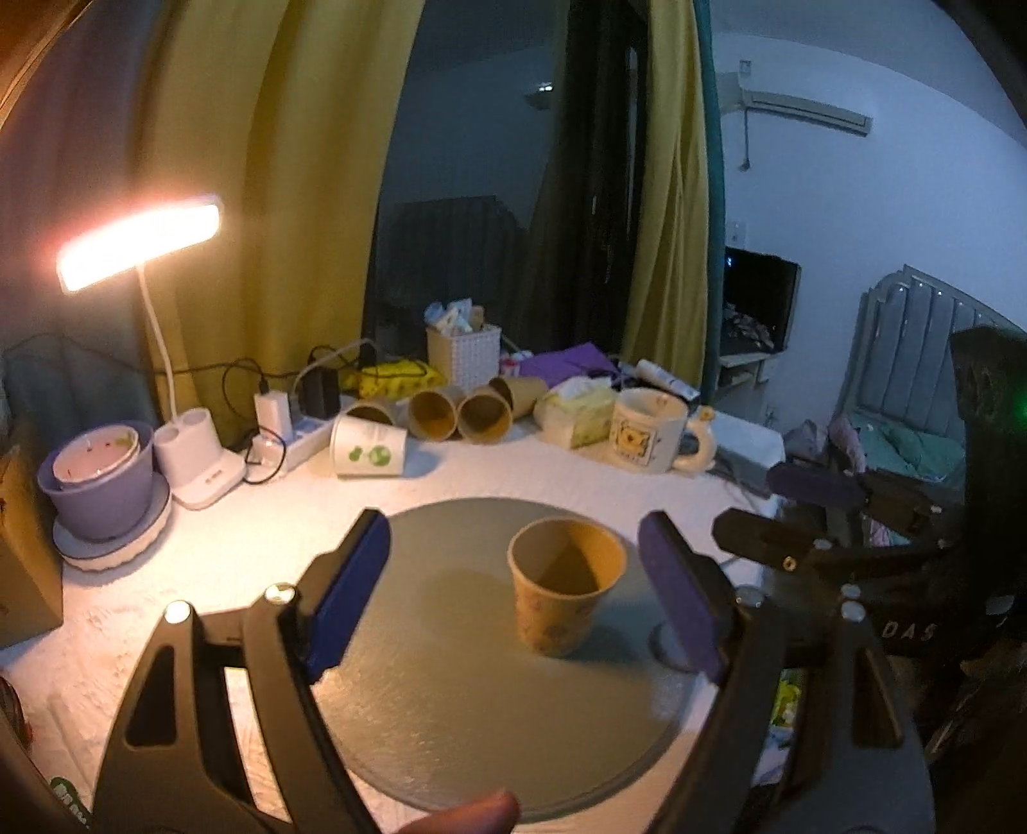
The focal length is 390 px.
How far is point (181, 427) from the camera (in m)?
0.34
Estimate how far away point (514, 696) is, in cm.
21.1
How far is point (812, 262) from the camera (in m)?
1.49
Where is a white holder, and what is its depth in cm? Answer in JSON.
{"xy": [201, 470], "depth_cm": 36.1}
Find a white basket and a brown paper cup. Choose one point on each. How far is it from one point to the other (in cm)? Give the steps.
White basket: pixel (468, 360), depth ≈ 63.3 cm
Brown paper cup: pixel (433, 409), depth ≈ 54.2 cm
Gap in the image plane ≈ 9.1 cm
Depth gap = 63.3 − 54.2 = 9.1 cm
Straight-line distance = √(gap in the image plane² + depth gap²) = √(9.1² + 9.1²) = 12.9 cm
